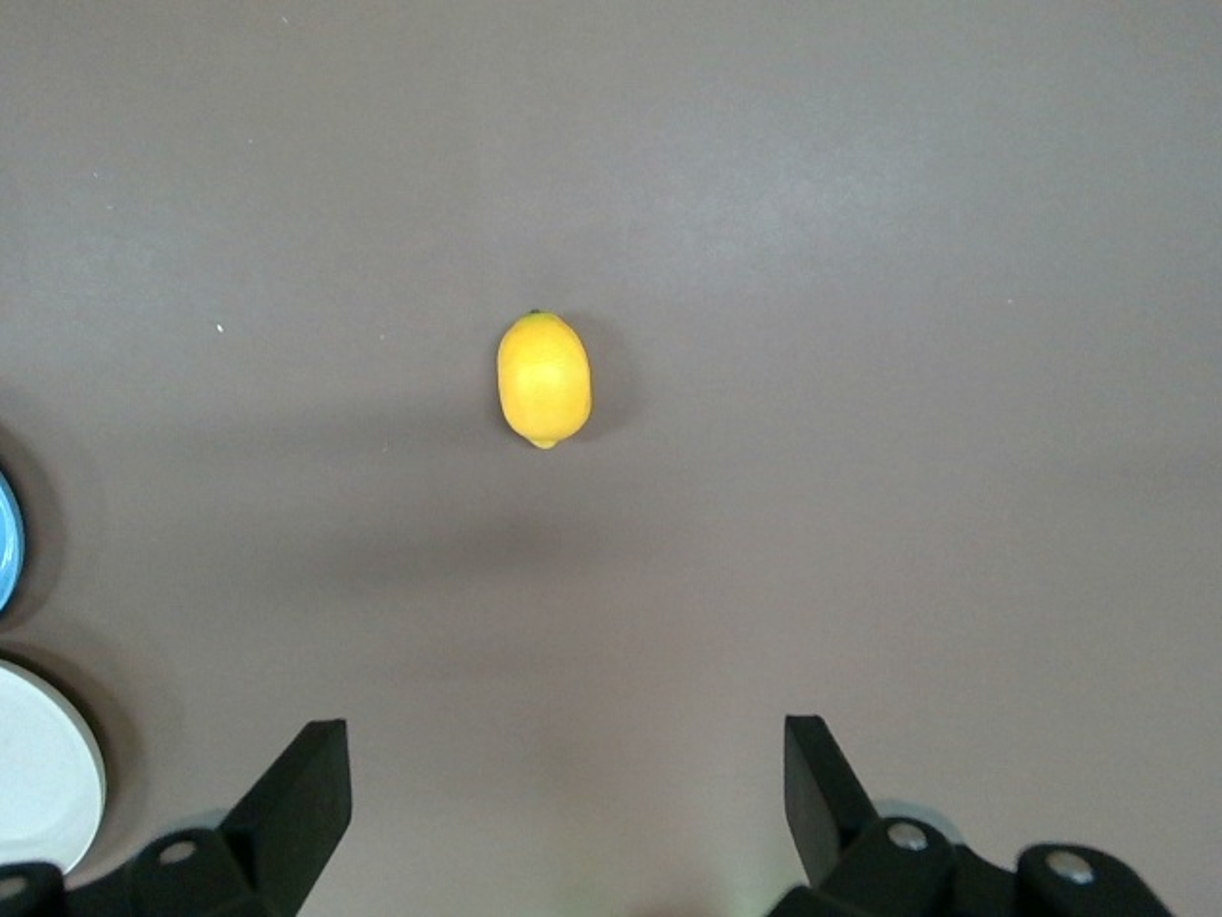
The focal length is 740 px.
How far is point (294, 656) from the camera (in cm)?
59.6
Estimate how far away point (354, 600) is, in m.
0.58
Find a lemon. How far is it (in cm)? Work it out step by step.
Pixel: (541, 358)
Endpoints: (545, 312), (545, 447)
Size in pixels = 447 - 312 = 135 px
Physical size ≈ 9.1 cm
Depth = focal length · physical size / size in pixels = 740 · 9.1 / 135 = 49.9 cm
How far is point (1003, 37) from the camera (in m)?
0.48
